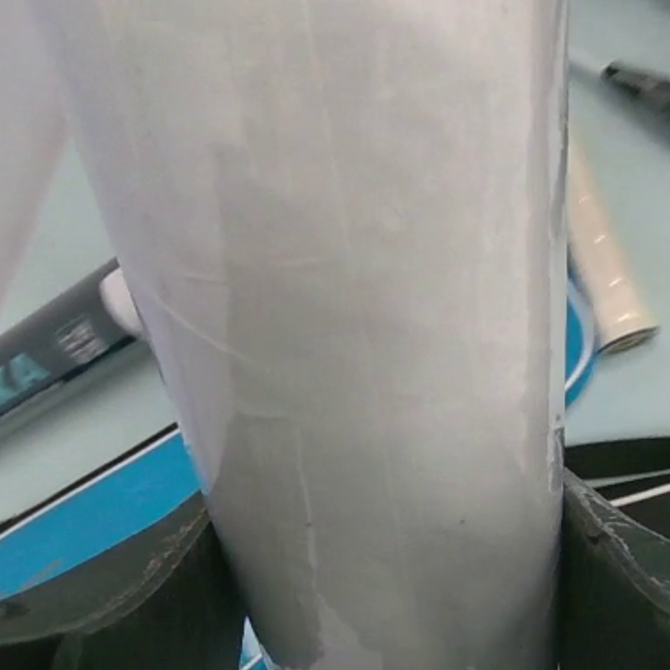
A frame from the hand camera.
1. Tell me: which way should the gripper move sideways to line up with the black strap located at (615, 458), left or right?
right
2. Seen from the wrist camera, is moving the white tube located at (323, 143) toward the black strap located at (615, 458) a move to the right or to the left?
right
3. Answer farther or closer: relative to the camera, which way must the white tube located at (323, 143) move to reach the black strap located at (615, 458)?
farther
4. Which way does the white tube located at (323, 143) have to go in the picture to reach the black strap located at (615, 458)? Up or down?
down
